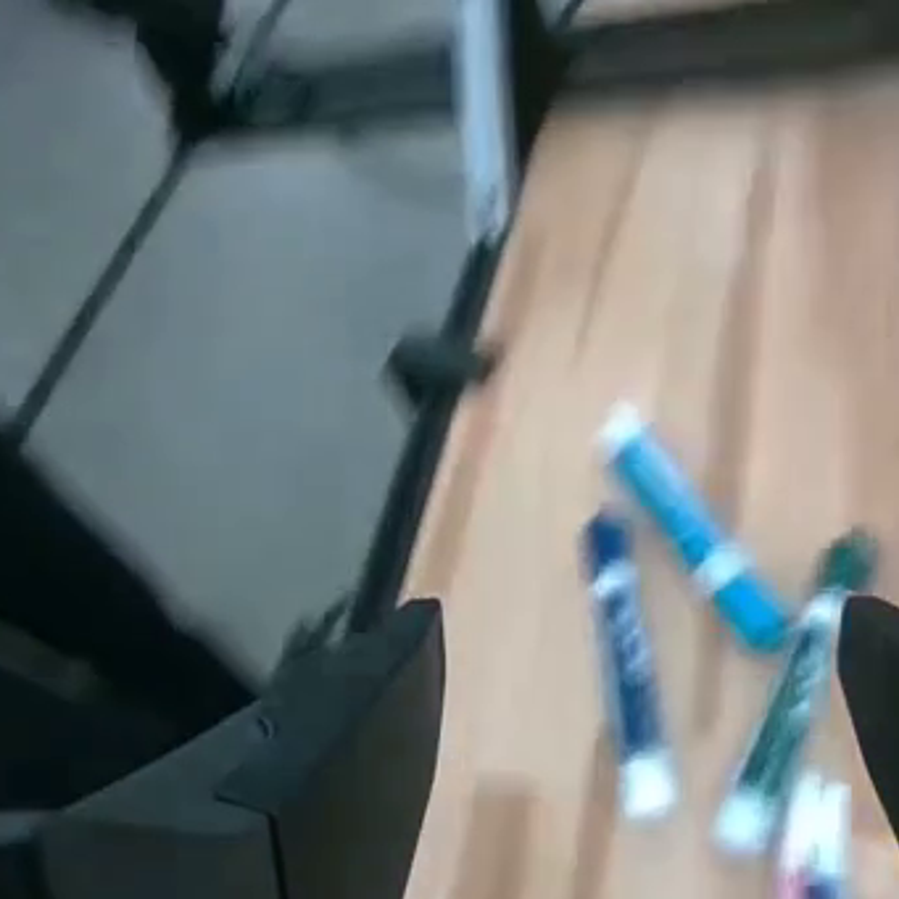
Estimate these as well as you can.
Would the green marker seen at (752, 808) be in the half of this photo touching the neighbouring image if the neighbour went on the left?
no

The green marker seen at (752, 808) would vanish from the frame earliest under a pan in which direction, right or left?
left

